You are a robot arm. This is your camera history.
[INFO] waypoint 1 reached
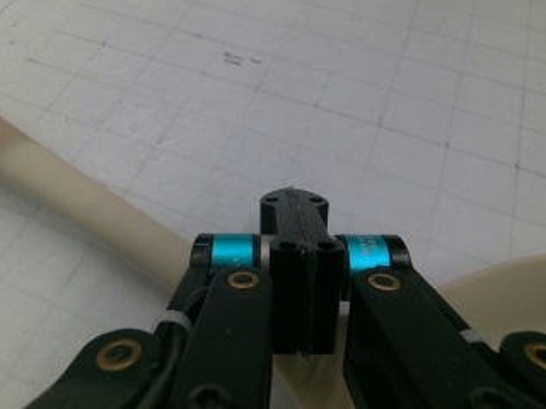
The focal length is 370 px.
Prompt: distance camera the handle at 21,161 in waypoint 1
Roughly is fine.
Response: ~4 inches

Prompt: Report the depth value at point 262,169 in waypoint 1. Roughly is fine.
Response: ~5 inches

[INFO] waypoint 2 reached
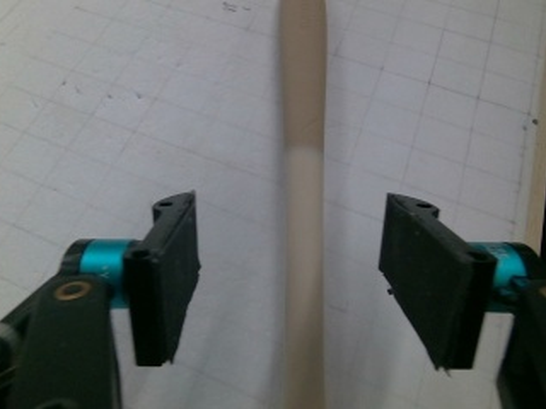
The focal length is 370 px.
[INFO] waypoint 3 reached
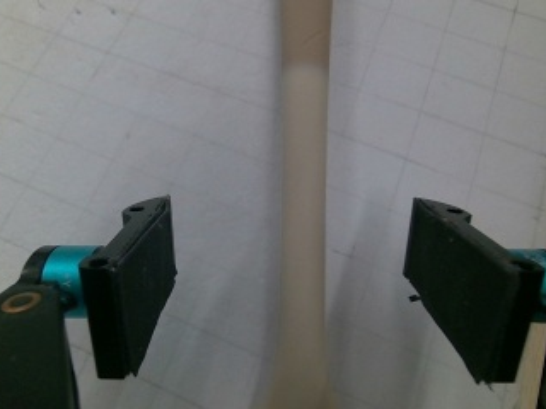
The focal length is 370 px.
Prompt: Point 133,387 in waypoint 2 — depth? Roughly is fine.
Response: ~5 inches

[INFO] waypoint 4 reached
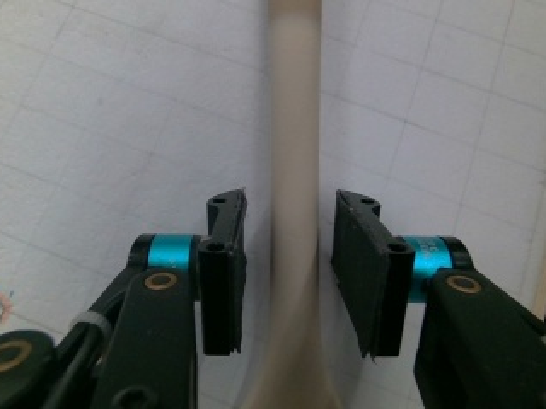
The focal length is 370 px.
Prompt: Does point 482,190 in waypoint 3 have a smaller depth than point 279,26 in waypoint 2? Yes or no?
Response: yes

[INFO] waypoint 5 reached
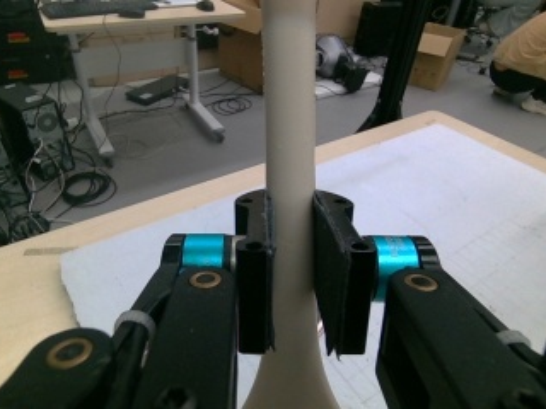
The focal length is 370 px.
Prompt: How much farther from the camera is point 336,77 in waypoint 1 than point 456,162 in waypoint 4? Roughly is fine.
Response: 1 inch

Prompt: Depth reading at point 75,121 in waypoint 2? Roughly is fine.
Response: ~7 inches

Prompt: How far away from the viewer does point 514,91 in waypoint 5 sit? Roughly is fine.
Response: ~105 inches

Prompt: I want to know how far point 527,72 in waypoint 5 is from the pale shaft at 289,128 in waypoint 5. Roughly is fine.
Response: ~119 inches

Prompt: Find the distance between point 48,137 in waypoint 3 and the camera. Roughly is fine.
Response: ~5 inches

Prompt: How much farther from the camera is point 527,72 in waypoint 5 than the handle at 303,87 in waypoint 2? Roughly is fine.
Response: 91 inches

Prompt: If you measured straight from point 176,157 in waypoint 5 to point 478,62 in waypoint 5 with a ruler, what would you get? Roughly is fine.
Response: ~120 inches

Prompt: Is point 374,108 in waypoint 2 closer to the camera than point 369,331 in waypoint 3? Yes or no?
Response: no

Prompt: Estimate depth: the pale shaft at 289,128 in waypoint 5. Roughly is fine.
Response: ~4 inches

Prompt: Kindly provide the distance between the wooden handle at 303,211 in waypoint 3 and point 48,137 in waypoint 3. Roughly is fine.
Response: ~4 inches

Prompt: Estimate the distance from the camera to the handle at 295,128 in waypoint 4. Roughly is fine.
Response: ~4 inches

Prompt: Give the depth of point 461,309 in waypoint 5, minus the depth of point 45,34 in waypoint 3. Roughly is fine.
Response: -3 inches

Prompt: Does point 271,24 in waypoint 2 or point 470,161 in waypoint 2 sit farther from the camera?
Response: point 271,24 in waypoint 2

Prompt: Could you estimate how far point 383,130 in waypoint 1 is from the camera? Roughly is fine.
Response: ~5 inches

